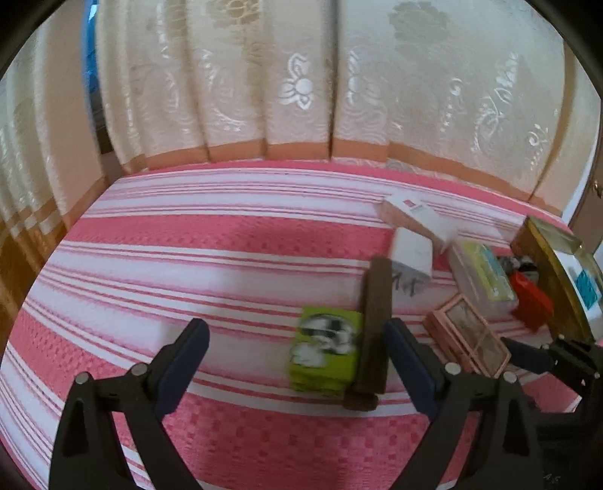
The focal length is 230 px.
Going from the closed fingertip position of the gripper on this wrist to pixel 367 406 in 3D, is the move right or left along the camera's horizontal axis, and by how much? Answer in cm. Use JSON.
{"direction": "right", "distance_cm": 3.8}

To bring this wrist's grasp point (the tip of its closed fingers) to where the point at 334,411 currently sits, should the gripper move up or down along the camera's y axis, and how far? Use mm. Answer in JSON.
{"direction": "down", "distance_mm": 51}

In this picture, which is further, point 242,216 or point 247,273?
point 242,216

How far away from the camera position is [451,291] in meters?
0.17

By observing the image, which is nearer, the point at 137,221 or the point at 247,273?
the point at 247,273

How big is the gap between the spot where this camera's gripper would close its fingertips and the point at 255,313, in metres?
0.04

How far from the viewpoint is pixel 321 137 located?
0.990 ft

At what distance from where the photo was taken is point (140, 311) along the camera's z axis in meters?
0.15

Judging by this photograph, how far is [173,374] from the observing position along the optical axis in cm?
7.0

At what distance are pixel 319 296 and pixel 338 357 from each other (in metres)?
0.06

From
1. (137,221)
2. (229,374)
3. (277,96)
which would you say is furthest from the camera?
(277,96)

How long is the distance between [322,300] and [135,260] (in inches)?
7.00

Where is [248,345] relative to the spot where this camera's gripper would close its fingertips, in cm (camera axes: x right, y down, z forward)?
(-2.9, 2.1, 0.5)

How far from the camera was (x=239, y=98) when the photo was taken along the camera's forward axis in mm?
262

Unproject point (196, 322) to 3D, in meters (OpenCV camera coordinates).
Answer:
(-0.047, 0.031, 0.100)

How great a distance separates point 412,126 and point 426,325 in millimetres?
311

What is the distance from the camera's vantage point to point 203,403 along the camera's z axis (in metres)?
0.11

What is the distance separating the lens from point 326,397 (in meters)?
0.11

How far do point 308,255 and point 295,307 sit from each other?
2.06 inches

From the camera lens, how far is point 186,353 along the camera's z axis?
0.273 feet

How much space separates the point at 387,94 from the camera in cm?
23.9

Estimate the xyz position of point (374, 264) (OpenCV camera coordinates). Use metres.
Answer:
(0.054, 0.004, 0.149)

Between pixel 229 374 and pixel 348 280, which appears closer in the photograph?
pixel 229 374

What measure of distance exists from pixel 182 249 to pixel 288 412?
0.16m

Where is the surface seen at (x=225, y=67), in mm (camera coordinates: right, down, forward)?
(-95, -259, 222)

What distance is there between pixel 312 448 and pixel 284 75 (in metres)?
0.37

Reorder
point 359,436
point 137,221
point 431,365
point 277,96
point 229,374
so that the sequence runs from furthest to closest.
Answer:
point 277,96, point 137,221, point 229,374, point 359,436, point 431,365
